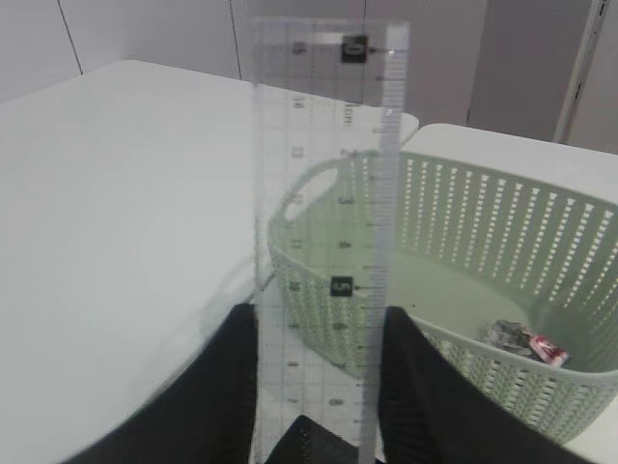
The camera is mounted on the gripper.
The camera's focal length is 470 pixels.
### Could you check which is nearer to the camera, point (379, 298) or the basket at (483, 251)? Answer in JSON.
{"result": "point (379, 298)"}

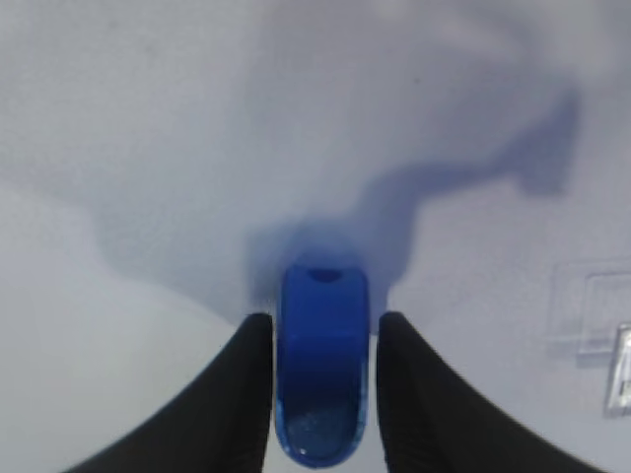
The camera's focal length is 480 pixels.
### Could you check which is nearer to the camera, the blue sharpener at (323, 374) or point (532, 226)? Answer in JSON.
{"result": "blue sharpener at (323, 374)"}

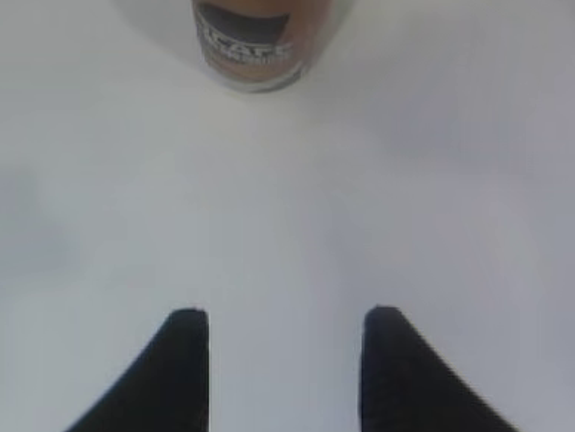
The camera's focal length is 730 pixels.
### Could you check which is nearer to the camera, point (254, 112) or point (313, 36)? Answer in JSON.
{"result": "point (313, 36)"}

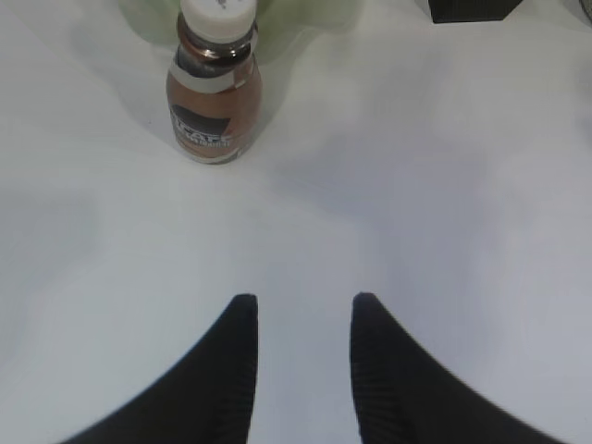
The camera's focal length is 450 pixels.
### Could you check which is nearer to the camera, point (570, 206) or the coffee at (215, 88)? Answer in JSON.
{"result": "coffee at (215, 88)"}

